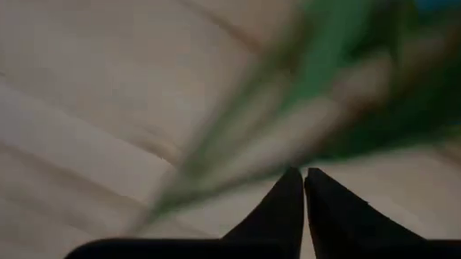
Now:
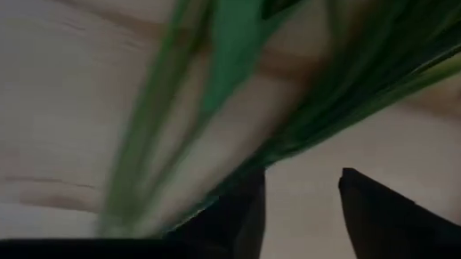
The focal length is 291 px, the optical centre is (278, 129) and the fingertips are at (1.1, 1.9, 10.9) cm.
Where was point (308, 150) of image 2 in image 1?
[342, 161]
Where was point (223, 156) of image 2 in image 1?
[278, 149]
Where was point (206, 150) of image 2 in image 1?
[266, 141]
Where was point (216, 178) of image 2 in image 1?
[268, 163]
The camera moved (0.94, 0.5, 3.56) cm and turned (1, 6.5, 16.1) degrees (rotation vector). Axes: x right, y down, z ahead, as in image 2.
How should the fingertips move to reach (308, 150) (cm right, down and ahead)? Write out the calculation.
Match in image 1: (342, 161)
Lens distortion: small
Without the rotation = (342, 161) rotated by (-1, -6.5, -16.1) degrees = (315, 151)
Disparity in x = 315 − 308 = 7 px, too small to triangulate
Estimated depth ≈ 14.3 cm
Right of the camera = (x − centre x) × depth / focal length = (308 − 278) × 14.3 / 291 = 1.5 cm
Down from the camera = (y − centre y) × depth / focal length = (150 − 129) × 14.3 / 291 = 1.0 cm
From the fingertips = (right, down, depth) − fingertips = (1.5, 1.0, 14.3) − (1.1, 1.9, 10.9) = (0.4, -0.9, 3.4) cm
Would closing now pinch that exact spot? no
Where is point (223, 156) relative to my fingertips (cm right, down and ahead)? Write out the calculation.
Match in image 1: (278, 149)
Lens distortion: small
Without the rotation = (278, 149) rotated by (-1, -6.5, -16.1) degrees = (252, 158)
Disparity in x = 252 − 223 = 29 px
Pixels from centre = 252 − 278 = -26 px
Depth = (focal length × move right − pixels from centre × move ahead) / disparity = (291 × 0.94 − (-26) × 3.56) / 29 = (273.54 − (-92.56)) / 29 = 366.1 / 29 = 12.6 cm
Right of the camera = (x − centre x) × depth / focal length = (223 − 278) × 12.6 / 291 = -2.4 cm
Down from the camera = (y − centre y) × depth / focal length = (156 − 129) × 12.6 / 291 = 1.2 cm
From the fingertips = (right, down, depth) − fingertips = (-2.4, 1.2, 12.6) − (1.1, 1.9, 10.9) = (-3.5, -0.7, 1.7) cm
Would closing now pinch that exact spot? no
